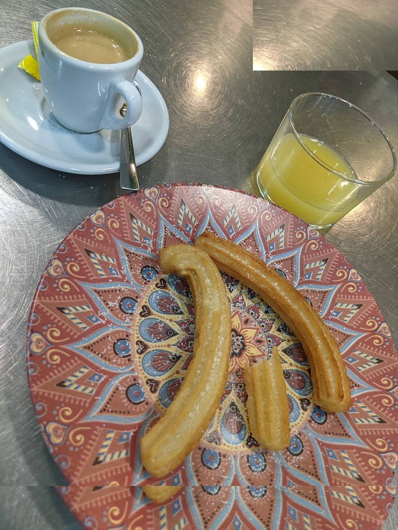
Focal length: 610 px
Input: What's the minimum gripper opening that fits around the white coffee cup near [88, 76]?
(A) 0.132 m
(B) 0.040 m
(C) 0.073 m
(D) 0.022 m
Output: C
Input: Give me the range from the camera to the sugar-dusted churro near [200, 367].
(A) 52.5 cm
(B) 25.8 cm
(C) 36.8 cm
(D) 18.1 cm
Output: C
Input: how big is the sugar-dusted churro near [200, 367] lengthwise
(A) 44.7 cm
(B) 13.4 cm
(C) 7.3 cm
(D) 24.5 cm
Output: B
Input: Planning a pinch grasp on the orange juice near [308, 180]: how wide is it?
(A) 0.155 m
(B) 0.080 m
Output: B
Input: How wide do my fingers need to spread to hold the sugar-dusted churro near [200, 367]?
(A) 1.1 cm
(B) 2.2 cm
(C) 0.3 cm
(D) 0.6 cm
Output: B
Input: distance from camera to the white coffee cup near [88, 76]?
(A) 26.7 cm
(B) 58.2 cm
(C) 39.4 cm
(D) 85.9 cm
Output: C
